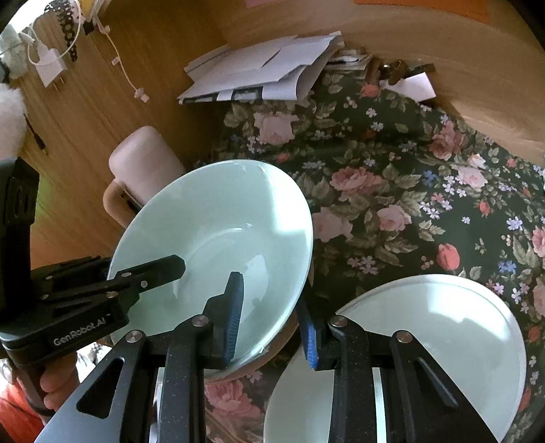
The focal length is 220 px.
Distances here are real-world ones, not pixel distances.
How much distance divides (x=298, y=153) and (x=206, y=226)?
7.13 inches

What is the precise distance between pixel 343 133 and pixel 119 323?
0.916 feet

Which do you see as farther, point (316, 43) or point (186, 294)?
point (316, 43)

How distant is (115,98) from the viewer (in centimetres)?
21.1

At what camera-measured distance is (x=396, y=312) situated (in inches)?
4.87

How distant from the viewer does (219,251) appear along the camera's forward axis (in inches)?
6.58

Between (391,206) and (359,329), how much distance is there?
0.17 metres

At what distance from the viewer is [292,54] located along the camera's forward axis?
0.639ft

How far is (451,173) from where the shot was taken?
19.6 cm

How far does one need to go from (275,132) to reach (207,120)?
147 millimetres

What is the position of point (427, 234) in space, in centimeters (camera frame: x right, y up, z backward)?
(14.8, -1.2, -17.2)

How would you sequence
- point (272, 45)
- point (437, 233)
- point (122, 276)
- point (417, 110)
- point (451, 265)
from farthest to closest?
point (272, 45) > point (417, 110) > point (437, 233) > point (451, 265) > point (122, 276)

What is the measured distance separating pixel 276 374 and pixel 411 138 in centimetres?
29.0

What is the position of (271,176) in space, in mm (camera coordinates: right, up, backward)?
(-1, 28, -134)

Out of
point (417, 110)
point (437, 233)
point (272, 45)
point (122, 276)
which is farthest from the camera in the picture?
point (272, 45)

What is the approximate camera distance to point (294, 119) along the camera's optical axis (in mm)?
245

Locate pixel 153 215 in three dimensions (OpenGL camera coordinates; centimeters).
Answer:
(-9.5, 0.6, -15.9)

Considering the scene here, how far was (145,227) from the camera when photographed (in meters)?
0.15

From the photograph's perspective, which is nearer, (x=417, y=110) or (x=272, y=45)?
(x=417, y=110)

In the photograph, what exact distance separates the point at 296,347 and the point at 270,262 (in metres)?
0.07

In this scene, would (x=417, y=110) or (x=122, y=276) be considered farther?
(x=417, y=110)

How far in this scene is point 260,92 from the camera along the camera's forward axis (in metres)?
0.20

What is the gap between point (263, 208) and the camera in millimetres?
150
